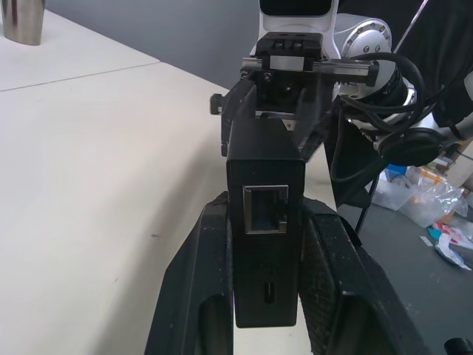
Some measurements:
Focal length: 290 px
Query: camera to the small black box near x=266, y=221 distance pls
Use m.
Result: 0.078m, roughly.
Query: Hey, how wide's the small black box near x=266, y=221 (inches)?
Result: Probably around 0.7in.
